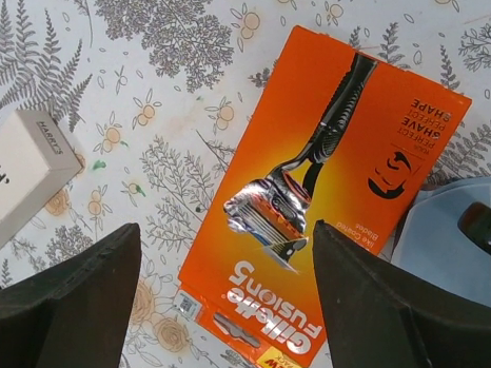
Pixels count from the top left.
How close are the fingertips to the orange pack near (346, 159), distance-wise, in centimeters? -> 10.4
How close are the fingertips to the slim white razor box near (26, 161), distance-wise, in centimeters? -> 21.7
